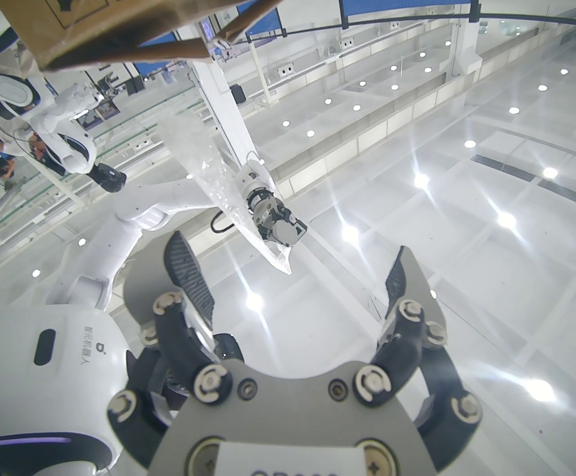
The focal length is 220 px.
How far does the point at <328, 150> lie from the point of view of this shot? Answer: 6.64 meters.
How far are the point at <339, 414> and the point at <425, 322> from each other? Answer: 0.05 meters.
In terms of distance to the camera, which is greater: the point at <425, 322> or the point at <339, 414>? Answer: The point at <425, 322>.
